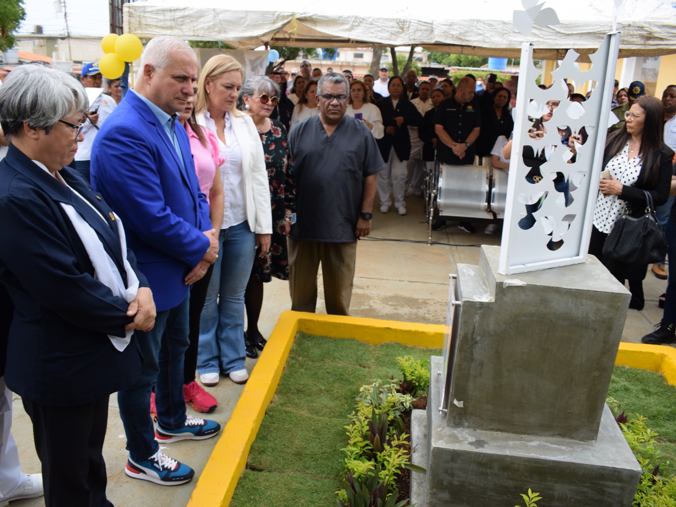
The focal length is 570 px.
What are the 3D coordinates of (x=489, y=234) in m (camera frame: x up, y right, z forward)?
(0.28, 2.13, 8.16)

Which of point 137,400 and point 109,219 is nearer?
point 109,219

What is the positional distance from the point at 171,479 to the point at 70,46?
63831 mm

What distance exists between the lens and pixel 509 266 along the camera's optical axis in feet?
7.60

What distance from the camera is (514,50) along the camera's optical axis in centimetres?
1057

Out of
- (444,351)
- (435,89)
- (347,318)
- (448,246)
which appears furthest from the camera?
(435,89)

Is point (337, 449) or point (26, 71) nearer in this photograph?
point (26, 71)

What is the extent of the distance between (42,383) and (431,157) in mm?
8038

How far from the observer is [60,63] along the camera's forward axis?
4329cm

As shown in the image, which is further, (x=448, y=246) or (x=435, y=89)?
(x=435, y=89)

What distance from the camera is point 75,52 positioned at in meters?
58.3

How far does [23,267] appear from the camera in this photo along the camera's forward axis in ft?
5.65

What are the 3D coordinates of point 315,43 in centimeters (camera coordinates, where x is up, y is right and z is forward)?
(419, -45, 1145)

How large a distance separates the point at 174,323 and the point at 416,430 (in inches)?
51.9

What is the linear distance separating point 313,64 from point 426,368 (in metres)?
54.7

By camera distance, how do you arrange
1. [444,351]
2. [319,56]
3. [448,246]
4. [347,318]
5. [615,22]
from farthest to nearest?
[319,56]
[448,246]
[347,318]
[444,351]
[615,22]

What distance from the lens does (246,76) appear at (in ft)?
28.6

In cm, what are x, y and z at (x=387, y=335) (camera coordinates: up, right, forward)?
(-59, 36, 419)

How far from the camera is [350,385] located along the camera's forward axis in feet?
11.8

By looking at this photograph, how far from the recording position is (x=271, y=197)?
3861 mm

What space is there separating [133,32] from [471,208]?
468 centimetres

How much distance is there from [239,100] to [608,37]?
94.1 inches

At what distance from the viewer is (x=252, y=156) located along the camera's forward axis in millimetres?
3461
